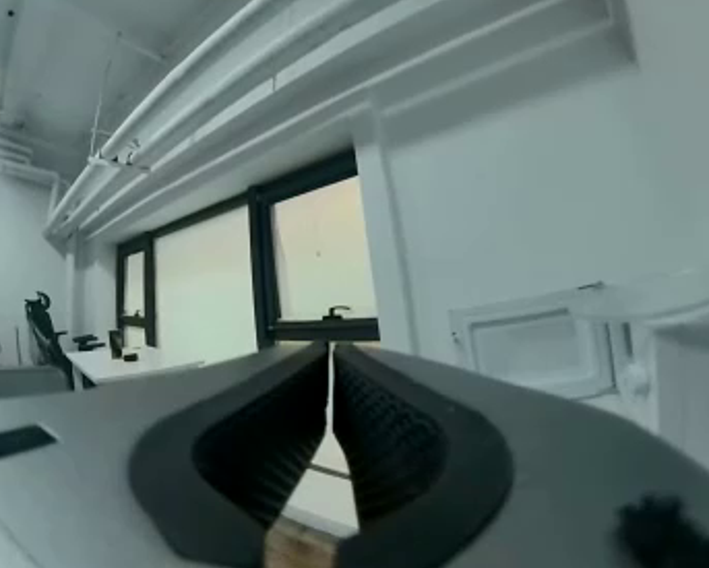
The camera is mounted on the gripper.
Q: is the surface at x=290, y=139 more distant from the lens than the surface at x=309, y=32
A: Yes
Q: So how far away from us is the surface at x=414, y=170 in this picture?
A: Roughly 1.05 m
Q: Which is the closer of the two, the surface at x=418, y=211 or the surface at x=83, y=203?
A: The surface at x=418, y=211
